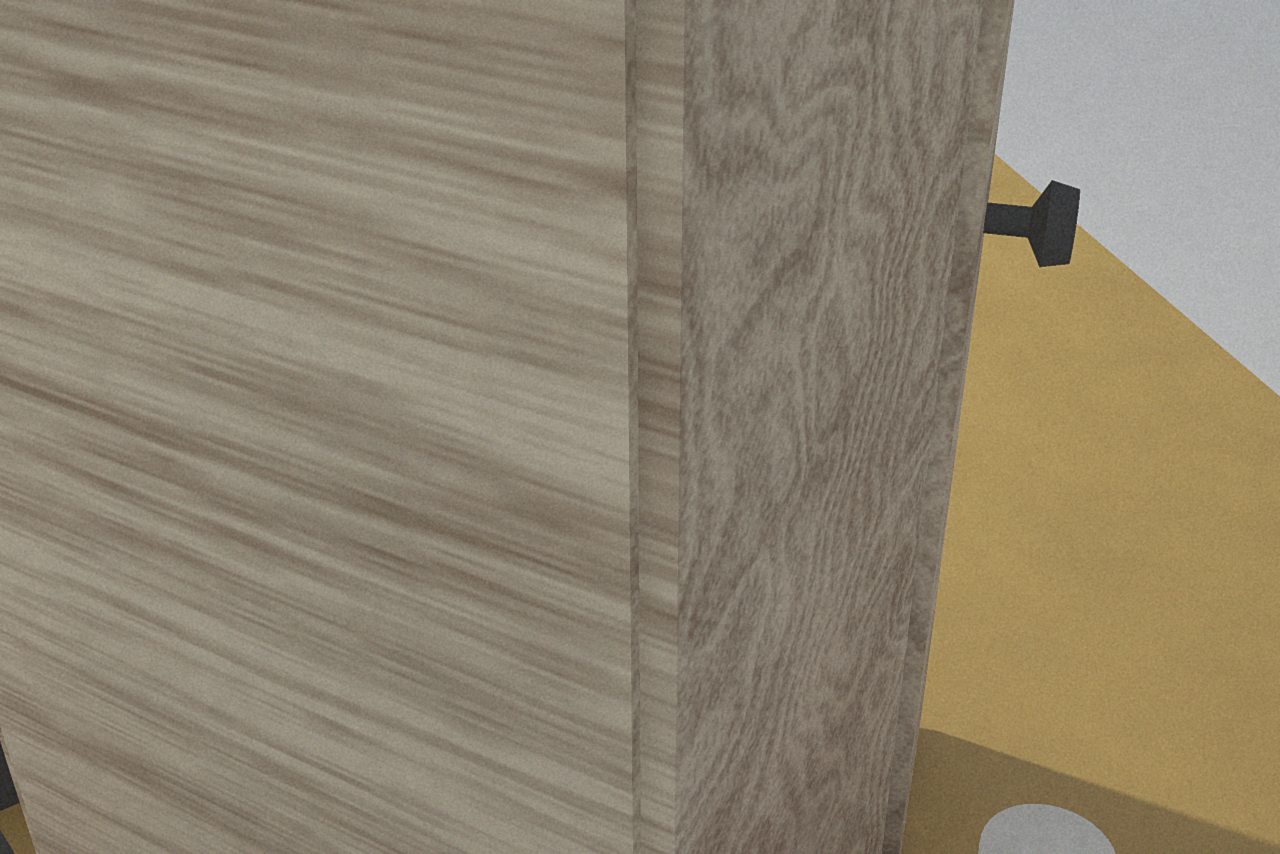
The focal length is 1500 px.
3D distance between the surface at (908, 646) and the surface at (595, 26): 29 centimeters
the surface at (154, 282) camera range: 32 centimeters
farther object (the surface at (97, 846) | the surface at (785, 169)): the surface at (97, 846)
